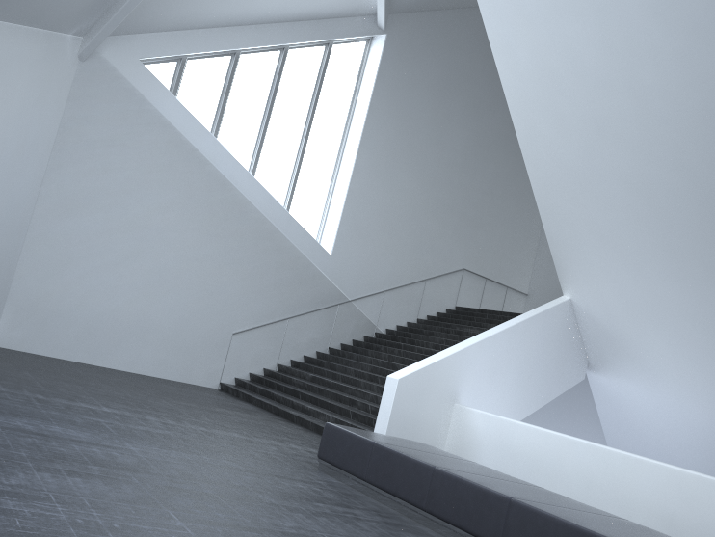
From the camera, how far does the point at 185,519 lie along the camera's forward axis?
608 centimetres

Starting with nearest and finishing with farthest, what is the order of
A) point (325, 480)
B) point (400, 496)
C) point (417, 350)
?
point (400, 496) < point (325, 480) < point (417, 350)

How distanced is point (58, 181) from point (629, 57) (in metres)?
10.3

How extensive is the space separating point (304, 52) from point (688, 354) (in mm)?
11141

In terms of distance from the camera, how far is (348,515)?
791 cm

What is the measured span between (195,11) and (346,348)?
8.95m

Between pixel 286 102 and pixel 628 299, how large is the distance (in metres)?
9.22

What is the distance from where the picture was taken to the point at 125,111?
1674 centimetres

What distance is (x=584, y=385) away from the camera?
24163 millimetres

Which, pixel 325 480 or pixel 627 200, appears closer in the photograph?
pixel 325 480

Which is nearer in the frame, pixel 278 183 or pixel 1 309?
pixel 1 309

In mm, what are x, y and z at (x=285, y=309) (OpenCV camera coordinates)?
(-1699, 975, 20202)

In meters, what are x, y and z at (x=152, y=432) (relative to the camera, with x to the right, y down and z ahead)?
(-2.36, 1.89, 9.86)

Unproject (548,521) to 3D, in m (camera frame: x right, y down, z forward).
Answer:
(1.53, 2.03, 7.05)

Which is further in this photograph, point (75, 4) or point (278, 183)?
point (278, 183)

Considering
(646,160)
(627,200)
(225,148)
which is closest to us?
(646,160)

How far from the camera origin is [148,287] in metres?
17.5

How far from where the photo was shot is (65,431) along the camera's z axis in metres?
8.37

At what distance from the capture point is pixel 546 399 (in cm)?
1765

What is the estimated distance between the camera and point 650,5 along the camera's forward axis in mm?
10674

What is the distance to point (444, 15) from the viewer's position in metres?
23.1

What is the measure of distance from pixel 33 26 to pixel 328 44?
28.2ft

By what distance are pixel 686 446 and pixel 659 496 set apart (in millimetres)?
7444
